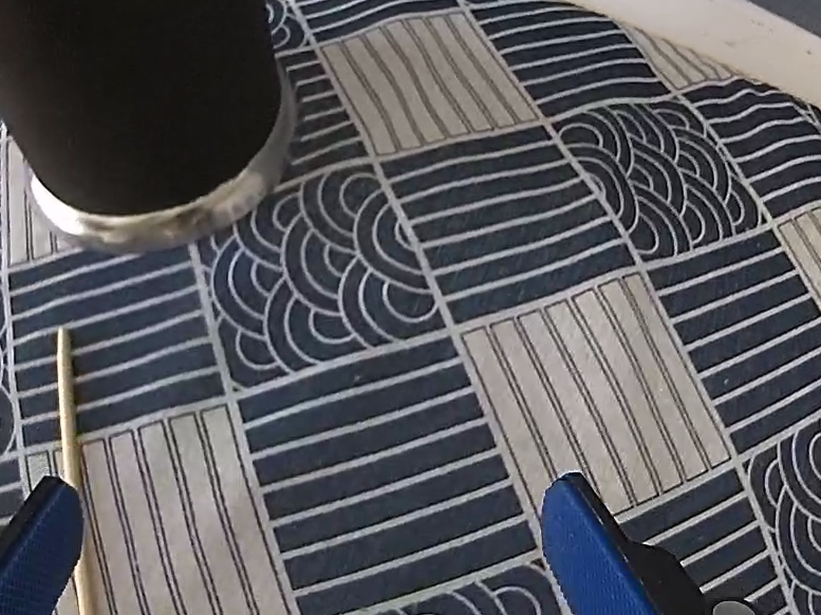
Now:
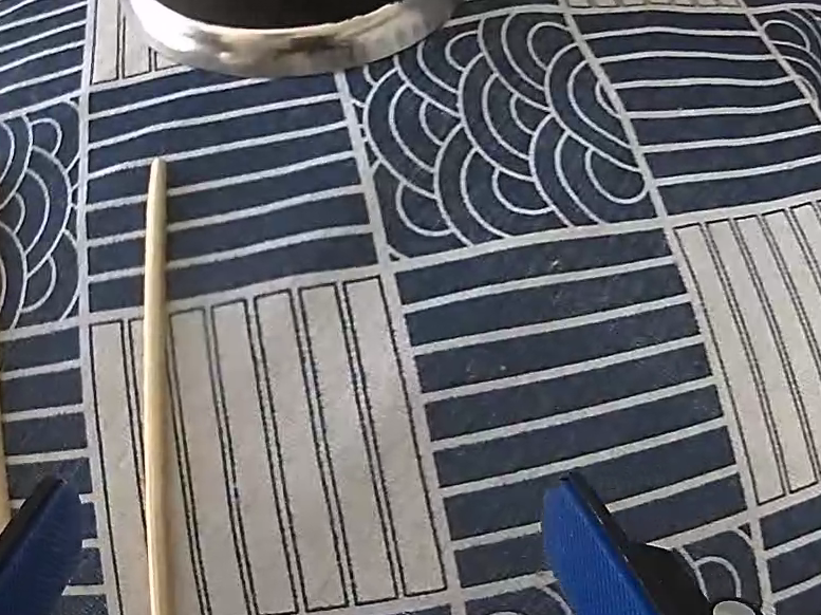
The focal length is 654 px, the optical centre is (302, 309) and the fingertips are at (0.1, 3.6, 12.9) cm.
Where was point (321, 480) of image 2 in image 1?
[195, 554]
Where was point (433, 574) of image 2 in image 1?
out of view
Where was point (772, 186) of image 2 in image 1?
[555, 281]
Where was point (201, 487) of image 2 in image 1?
[113, 567]
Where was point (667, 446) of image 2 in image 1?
[460, 506]
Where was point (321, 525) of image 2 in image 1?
[198, 586]
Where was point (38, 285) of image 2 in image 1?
out of view
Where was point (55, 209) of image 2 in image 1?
out of view
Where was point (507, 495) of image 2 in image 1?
[331, 554]
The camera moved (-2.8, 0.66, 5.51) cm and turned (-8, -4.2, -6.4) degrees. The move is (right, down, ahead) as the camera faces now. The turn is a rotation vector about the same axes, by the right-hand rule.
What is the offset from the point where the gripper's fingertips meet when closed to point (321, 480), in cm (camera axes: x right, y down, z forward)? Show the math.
In image 1: (195, 554)
Lens distortion: too large to triangulate
Depth by eye ≈ 13.4 cm
Right of the camera = (x − centre x) × depth ÷ focal length = (321 − 302) × 13.4 ÷ 654 = 0.4 cm
Down from the camera = (y − centre y) × depth ÷ focal length = (480 − 309) × 13.4 ÷ 654 = 3.5 cm
From the fingertips = (right, down, depth) − fingertips = (0.4, 3.5, 13.4) − (0.1, 3.6, 12.9) = (0.3, -0.1, 0.5) cm
Would the fingertips close on that exact spot? yes
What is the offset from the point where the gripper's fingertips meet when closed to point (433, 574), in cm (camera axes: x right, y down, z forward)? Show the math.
In image 1: out of view, so can't triangulate
Depth by eye ≈ 12.4 cm
Right of the camera ≈ 2.7 cm
Down from the camera ≈ 5.4 cm
From the fingertips = (right, down, depth) − fingertips = (2.7, 5.4, 12.4) − (0.1, 3.6, 12.9) = (2.6, 1.8, -0.5) cm
Would the fingertips close on that exact spot? maybe
